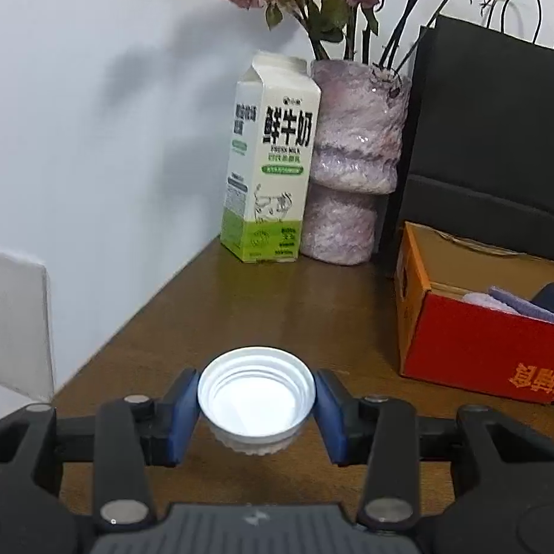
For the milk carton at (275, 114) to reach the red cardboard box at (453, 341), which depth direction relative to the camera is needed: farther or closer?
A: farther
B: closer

B

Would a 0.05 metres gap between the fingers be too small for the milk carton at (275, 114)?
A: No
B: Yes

B

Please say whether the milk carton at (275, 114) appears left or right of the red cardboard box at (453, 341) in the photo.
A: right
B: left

B

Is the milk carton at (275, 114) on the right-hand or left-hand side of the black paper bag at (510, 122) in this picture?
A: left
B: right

A

